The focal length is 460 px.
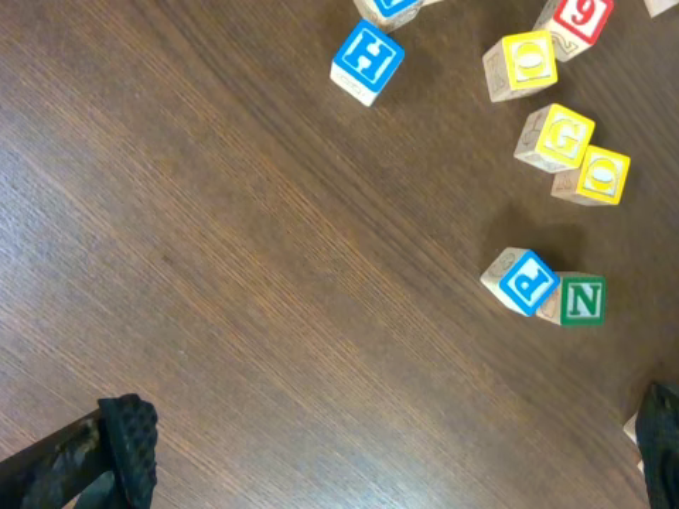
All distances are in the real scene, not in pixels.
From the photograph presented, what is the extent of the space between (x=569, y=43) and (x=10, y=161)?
0.331 metres

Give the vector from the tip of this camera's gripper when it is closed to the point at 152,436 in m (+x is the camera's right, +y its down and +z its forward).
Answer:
(-0.046, 0.003, 0.001)

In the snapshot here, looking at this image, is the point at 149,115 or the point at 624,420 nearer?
the point at 149,115

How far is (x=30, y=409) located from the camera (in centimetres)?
28.2

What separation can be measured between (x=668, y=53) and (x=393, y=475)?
1.125 feet

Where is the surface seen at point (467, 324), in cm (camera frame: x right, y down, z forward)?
(8.5, 4.6, 29.6)

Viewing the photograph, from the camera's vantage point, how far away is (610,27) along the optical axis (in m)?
0.290

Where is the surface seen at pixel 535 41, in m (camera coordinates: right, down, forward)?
(0.114, -0.124, 0.256)

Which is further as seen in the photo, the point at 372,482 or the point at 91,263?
the point at 372,482

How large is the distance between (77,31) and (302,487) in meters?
0.302

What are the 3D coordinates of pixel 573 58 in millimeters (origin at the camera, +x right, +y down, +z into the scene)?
(155, -130, 289)

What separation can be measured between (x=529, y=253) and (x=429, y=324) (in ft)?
0.255

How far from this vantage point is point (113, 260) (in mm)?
280

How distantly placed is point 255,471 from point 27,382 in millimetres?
142

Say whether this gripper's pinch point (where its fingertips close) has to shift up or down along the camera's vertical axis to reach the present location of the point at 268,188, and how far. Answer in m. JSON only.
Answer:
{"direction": "up", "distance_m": 0.074}

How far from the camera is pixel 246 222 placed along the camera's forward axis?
0.928 ft

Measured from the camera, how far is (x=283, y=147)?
282 mm

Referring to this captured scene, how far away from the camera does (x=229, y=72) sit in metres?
0.277

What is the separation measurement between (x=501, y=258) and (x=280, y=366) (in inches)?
6.11

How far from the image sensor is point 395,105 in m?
0.284

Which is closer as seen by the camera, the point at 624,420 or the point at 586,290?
the point at 586,290

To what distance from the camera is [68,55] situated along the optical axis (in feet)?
0.890

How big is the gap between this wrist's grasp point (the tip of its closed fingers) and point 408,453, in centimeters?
23.0

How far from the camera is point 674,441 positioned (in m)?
0.073

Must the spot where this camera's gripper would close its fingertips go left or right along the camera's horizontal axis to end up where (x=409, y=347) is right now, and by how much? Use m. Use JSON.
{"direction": "right", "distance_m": 0.037}
